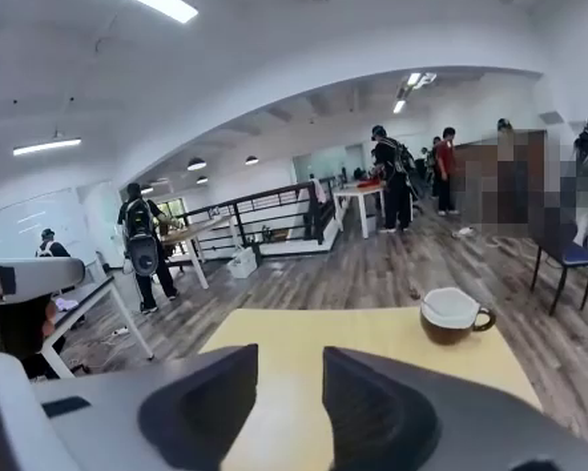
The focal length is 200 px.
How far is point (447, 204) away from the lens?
140.93 inches

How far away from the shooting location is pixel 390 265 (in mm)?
2110

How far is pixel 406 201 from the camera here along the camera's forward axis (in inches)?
121.43

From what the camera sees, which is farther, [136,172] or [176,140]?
[136,172]

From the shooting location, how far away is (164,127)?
313.0 centimetres

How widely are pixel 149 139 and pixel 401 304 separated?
4860 mm

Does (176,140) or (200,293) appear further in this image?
(176,140)

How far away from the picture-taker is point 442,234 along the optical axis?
8.584 ft

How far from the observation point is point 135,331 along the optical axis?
1.338m

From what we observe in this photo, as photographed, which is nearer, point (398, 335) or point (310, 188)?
point (398, 335)

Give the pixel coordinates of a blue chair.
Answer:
(567, 258)

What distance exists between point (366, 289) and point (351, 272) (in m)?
0.404

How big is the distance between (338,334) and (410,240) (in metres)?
2.806

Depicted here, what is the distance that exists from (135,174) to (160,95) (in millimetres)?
1804

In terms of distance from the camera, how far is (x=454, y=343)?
0.272 meters

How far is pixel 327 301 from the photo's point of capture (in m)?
1.738

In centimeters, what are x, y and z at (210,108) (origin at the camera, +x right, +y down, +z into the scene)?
(-130.8, -202.9, 277.7)

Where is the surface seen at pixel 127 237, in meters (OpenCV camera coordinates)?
(-2.008, 0.001, 2.006)
